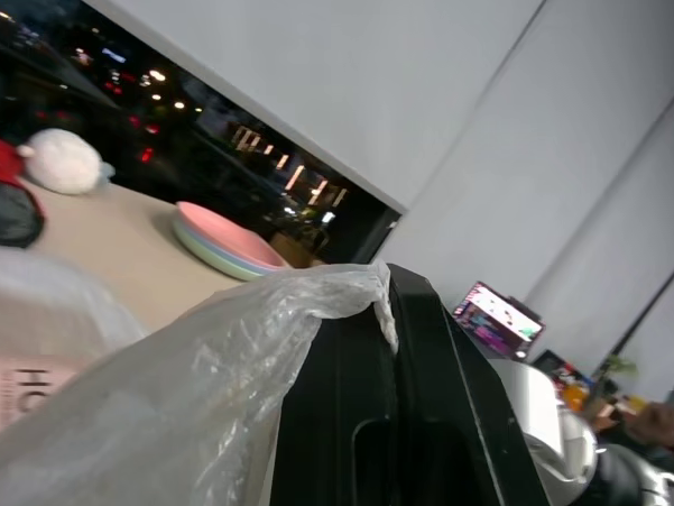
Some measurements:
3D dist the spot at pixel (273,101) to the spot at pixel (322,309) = 99 centimetres.
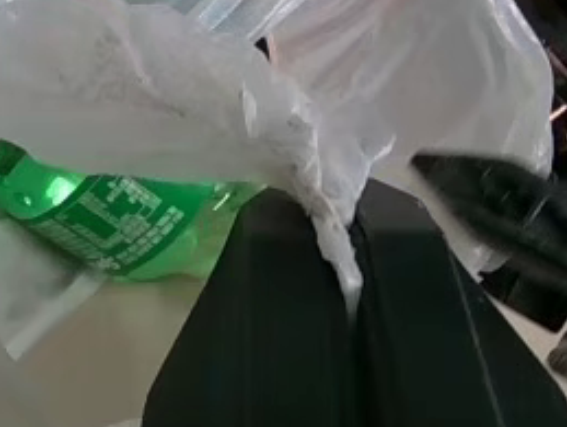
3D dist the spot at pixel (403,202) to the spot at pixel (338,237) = 1 centimetre.
